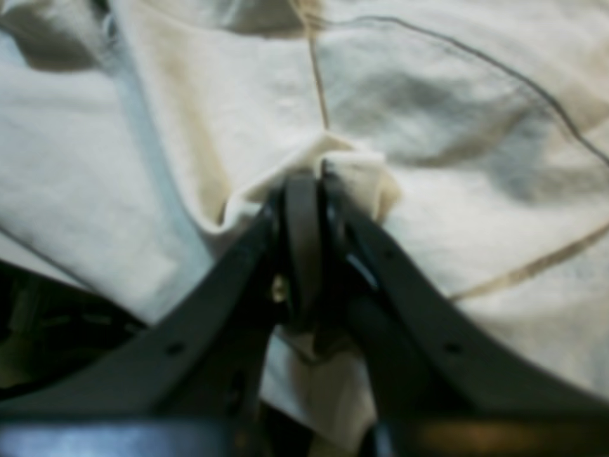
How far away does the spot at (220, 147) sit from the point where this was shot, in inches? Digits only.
7.7
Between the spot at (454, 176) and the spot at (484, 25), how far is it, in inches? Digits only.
2.6
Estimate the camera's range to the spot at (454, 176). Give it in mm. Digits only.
164
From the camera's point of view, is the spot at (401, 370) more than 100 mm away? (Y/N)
N
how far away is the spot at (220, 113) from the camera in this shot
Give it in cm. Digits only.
19.9
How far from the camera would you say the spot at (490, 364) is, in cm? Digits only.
5.3
